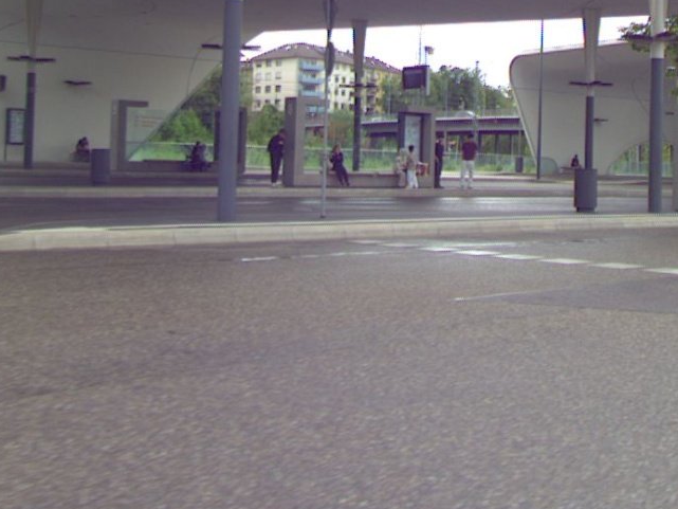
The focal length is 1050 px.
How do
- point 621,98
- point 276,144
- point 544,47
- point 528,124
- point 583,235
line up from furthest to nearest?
point 621,98, point 528,124, point 544,47, point 276,144, point 583,235

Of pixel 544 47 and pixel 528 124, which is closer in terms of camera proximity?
pixel 544 47

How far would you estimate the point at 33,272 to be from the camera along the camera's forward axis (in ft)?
34.0

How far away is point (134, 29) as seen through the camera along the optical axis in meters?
48.6

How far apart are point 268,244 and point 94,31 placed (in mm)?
36491

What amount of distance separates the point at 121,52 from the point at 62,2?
5.94 m

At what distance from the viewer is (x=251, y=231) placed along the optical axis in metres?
15.3

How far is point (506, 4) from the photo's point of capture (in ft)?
127

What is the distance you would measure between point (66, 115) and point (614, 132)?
131ft

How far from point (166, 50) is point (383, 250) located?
39099mm

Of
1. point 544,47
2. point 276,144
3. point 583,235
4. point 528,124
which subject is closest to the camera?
point 583,235

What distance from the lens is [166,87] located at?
50746 millimetres

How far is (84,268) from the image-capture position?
10817mm

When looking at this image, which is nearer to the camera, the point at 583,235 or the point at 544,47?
the point at 583,235

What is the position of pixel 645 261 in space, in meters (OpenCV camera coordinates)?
(3.52, 0.06, 12.10)

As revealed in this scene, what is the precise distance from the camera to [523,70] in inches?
2571

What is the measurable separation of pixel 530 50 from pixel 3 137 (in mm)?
31826

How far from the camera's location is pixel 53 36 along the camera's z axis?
46.8 m

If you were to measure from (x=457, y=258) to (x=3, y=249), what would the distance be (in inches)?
214

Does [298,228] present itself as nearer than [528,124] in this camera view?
Yes

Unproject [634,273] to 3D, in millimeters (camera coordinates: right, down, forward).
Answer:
(3041, 172, 10903)

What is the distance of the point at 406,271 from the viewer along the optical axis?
10791 millimetres

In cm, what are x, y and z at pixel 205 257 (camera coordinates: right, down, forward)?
(-151, 2, 1205)
